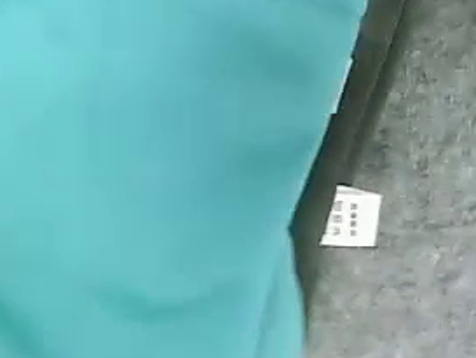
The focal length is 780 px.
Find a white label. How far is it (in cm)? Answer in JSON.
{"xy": [354, 217], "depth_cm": 20.0}
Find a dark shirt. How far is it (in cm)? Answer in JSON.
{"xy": [389, 20], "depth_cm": 19.3}
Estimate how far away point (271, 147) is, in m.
0.192
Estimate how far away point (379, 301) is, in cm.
23.5
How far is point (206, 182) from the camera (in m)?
0.188
